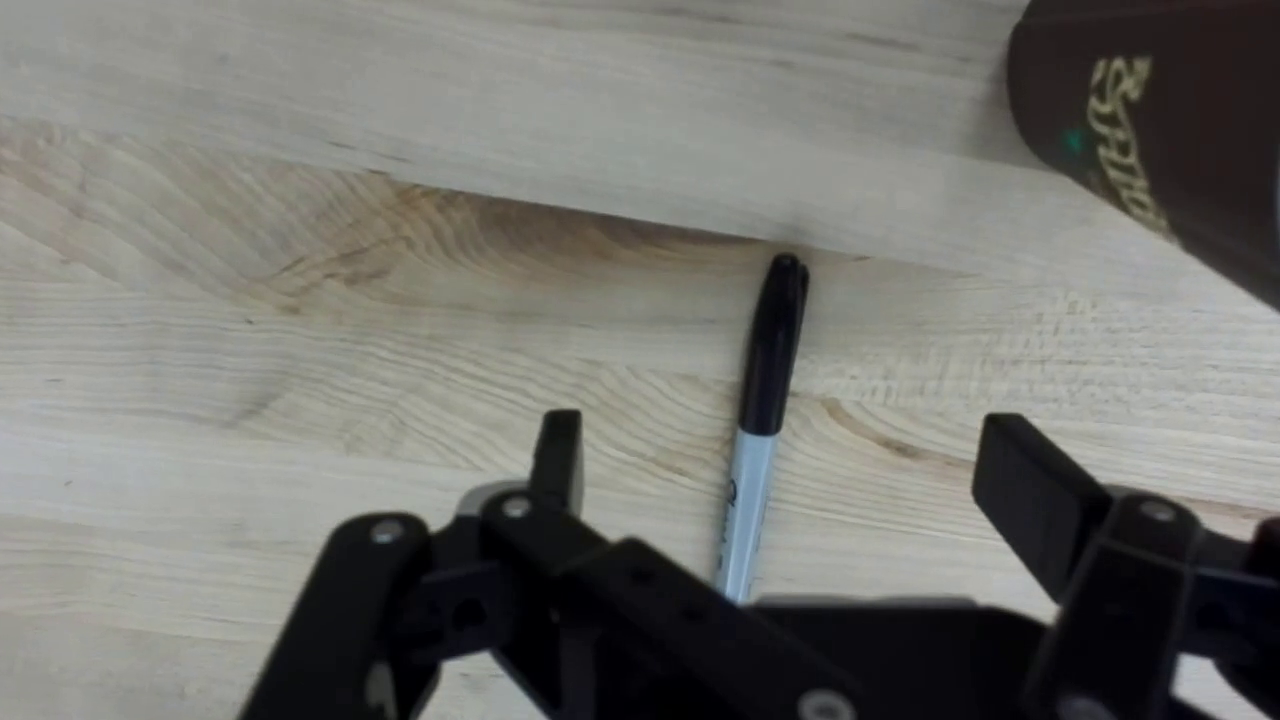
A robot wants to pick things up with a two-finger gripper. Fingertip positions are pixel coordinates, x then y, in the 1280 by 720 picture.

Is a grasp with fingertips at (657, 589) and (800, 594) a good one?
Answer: No

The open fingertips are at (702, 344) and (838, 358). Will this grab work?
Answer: Yes

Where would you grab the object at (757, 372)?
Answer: [[694, 430], [812, 440]]

